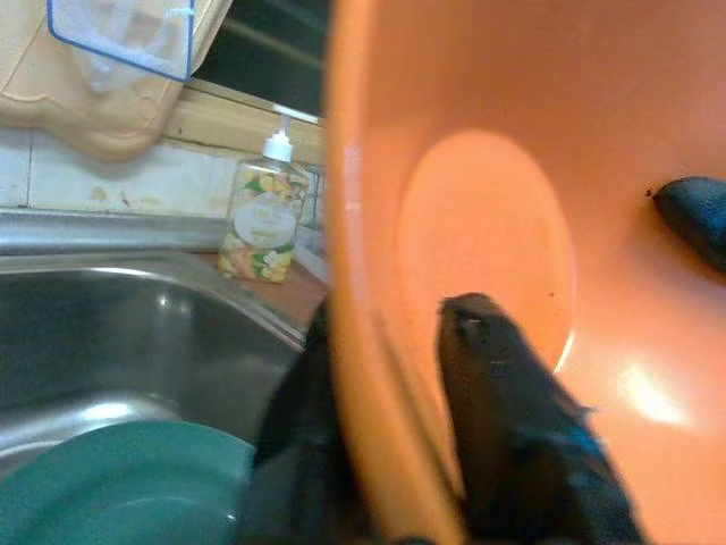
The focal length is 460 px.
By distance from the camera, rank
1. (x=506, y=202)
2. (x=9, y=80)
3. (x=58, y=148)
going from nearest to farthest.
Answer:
1. (x=506, y=202)
2. (x=9, y=80)
3. (x=58, y=148)

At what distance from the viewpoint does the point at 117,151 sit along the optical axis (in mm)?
446

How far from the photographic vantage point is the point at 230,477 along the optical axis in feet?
1.19

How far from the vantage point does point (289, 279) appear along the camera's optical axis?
21.16 inches

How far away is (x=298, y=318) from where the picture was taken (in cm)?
44.5

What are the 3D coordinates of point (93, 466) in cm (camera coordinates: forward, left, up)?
(31.0, 18.6, -13.0)

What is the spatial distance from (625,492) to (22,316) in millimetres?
434

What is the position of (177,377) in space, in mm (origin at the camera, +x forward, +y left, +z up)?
(433, 180, -98)

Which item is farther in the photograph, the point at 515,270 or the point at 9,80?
the point at 9,80

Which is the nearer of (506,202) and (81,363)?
(506,202)

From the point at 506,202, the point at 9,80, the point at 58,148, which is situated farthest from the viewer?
the point at 58,148

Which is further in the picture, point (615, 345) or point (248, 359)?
point (248, 359)

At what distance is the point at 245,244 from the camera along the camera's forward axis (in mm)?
482

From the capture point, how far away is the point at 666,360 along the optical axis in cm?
15.3

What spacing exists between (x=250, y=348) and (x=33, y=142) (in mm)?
269

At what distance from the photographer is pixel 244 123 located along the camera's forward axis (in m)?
0.58

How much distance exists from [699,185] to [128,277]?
420 mm

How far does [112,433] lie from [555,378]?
34.9cm

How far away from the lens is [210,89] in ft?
1.79

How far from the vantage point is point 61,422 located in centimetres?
39.0

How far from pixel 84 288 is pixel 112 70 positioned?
0.20 m

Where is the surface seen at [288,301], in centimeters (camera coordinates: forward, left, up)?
(47.8, 8.2, -2.8)

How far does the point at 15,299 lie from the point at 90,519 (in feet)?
0.60
